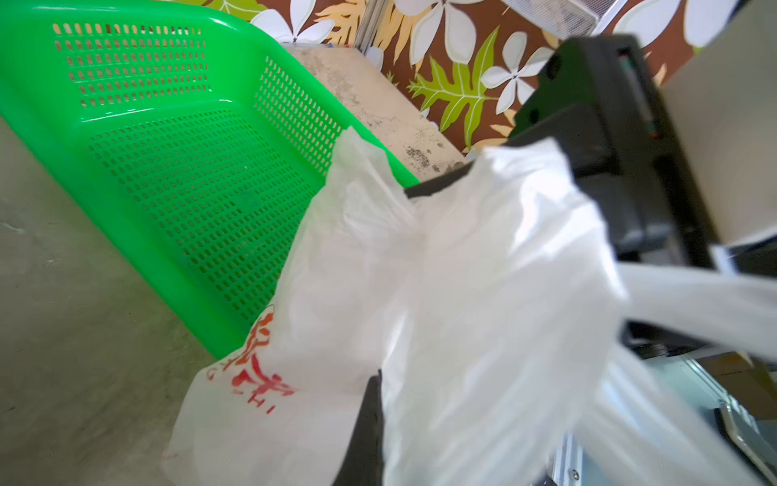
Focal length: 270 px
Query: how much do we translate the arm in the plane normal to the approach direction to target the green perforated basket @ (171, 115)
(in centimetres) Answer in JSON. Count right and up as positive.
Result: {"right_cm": -26.3, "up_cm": 6.4}
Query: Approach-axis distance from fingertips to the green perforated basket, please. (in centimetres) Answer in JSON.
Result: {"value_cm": 29.9}
